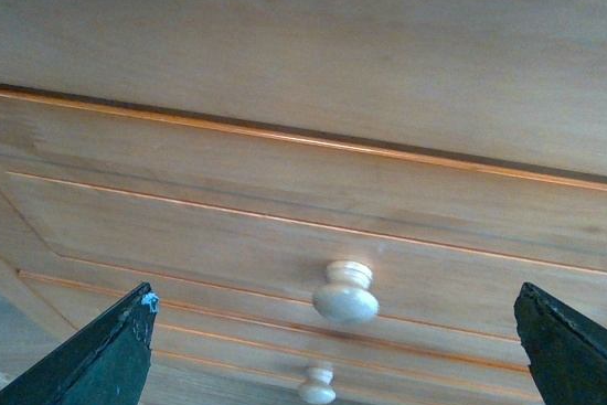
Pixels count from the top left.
Q: How far left/right, up/down and in/out from the fingertips is the knob at (347,296)?
A: That's 1.2 cm to the right, 4.1 cm down and 4.4 cm forward.
